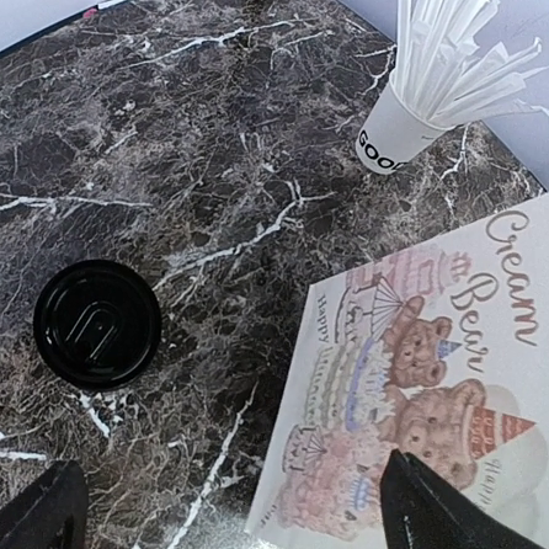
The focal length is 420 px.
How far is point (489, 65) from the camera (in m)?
0.26
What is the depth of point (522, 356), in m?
0.14
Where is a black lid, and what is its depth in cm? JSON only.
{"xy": [97, 320], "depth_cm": 29.1}
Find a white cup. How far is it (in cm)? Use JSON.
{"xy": [393, 136], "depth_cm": 40.7}
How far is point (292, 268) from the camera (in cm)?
39.7
